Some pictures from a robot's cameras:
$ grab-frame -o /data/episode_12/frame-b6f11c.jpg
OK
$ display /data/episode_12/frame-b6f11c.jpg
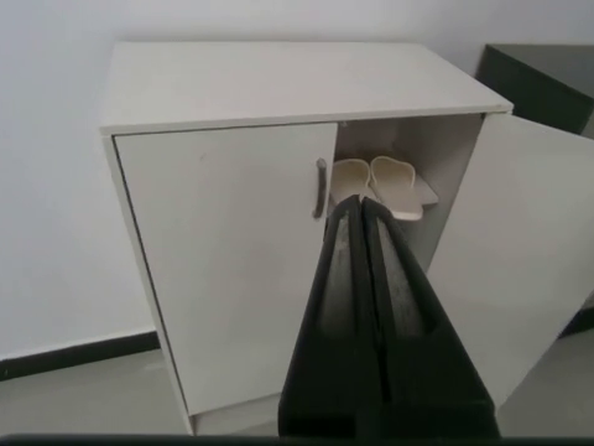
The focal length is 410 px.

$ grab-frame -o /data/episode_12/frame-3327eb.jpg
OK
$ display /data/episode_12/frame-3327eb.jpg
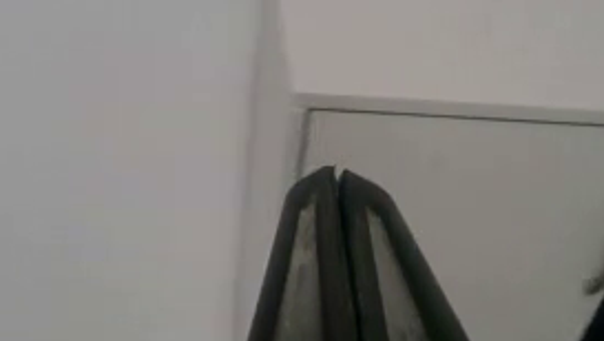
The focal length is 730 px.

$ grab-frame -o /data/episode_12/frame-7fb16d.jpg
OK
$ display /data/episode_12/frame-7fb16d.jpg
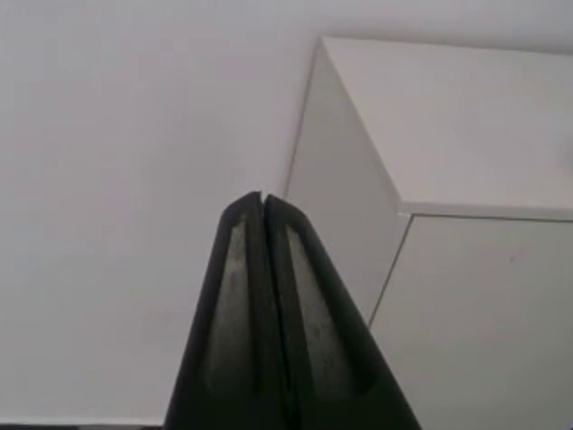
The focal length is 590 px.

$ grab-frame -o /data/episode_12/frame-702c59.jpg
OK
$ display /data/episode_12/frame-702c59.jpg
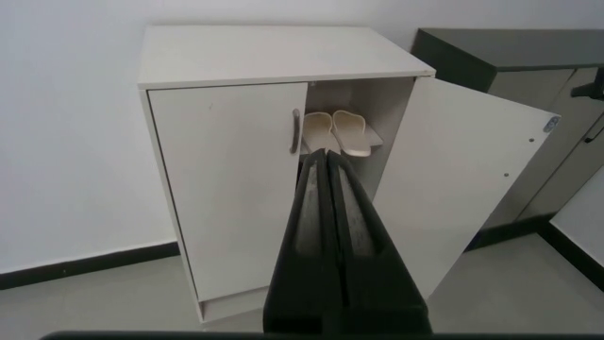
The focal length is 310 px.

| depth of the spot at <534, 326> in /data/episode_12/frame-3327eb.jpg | 55.6 centimeters |
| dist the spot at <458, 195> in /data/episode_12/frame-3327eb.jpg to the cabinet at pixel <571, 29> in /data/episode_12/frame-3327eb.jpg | 16.5 centimeters |
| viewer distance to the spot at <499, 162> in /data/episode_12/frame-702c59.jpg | 60.9 centimeters |
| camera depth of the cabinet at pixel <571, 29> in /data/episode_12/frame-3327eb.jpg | 53.2 centimeters |
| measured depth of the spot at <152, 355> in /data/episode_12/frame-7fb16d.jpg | 86.6 centimeters |
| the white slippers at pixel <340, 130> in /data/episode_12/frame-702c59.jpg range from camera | 74.3 centimeters |
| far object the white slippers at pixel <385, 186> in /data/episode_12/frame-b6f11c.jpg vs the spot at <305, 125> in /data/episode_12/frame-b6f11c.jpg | the white slippers at pixel <385, 186> in /data/episode_12/frame-b6f11c.jpg |
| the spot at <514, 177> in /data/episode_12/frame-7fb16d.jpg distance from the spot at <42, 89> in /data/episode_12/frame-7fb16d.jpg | 44.4 centimeters |
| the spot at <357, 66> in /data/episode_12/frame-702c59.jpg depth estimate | 54.1 centimeters |
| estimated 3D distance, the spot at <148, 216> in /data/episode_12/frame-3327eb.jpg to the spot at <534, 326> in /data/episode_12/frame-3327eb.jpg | 44.9 centimeters |
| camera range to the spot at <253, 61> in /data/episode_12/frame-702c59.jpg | 51.1 centimeters |
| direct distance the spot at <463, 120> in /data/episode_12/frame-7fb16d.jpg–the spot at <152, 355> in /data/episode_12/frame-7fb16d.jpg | 58.9 centimeters |
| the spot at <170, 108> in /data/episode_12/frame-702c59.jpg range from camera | 45.2 centimeters |
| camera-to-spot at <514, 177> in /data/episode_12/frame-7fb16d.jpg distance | 41.0 centimeters |
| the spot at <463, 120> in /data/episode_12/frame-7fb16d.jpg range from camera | 47.2 centimeters |
